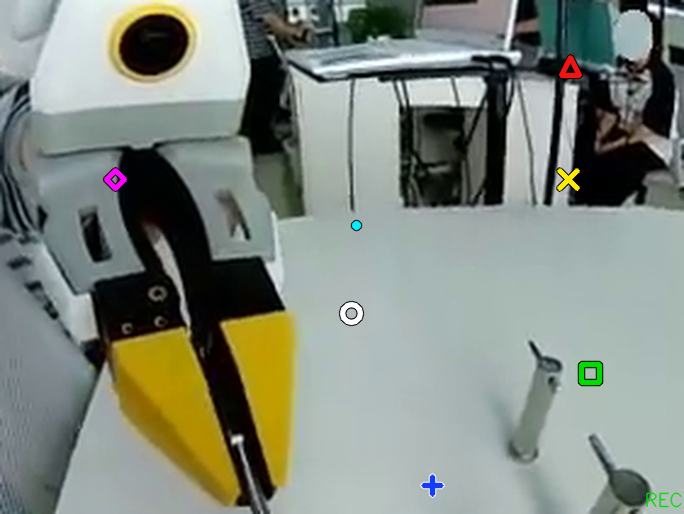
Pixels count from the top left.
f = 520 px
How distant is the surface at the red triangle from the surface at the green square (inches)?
66.3 inches
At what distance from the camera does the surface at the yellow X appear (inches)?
83.8 inches
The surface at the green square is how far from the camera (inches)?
12.8 inches
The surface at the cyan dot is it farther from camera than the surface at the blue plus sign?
Yes
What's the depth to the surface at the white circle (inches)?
15.6 inches
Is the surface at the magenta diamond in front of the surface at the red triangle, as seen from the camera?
Yes
